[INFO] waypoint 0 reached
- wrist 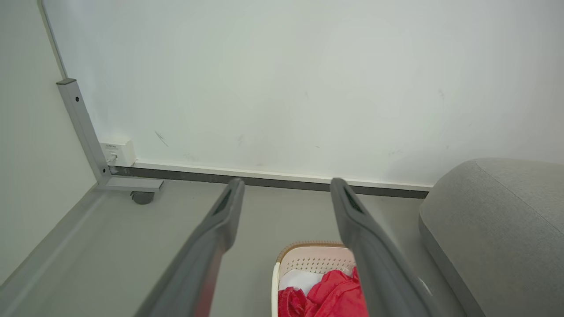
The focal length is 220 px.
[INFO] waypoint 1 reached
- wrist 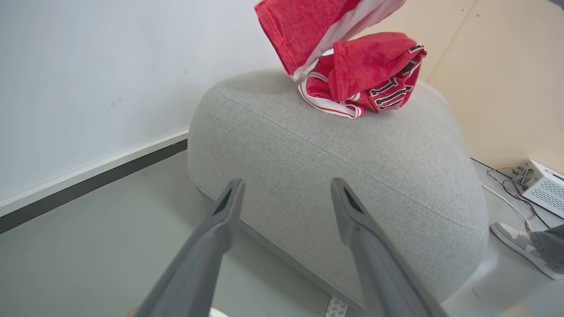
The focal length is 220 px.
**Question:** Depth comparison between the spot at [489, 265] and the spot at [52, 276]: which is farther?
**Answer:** The spot at [489, 265].

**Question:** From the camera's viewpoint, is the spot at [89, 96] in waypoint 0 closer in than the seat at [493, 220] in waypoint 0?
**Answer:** Nope.

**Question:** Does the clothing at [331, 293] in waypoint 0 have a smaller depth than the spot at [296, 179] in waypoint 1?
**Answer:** Nope.

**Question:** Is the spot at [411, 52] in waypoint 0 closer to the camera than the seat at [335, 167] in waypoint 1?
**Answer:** Nope.

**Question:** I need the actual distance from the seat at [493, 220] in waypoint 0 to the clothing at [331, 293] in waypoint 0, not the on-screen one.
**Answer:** About 39.0 centimetres.

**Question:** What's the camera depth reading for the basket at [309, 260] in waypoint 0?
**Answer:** About 49.9 centimetres.

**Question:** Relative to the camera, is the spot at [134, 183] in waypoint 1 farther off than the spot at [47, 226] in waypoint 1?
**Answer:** Yep.

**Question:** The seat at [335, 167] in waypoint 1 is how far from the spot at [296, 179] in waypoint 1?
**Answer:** About 6.1 centimetres.

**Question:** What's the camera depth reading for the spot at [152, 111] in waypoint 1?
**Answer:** About 54.9 centimetres.

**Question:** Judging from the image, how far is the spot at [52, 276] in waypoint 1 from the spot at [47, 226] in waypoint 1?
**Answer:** About 12.1 centimetres.

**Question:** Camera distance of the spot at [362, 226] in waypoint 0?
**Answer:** About 7.7 centimetres.

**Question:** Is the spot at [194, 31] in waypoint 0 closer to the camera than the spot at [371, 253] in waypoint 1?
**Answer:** Nope.

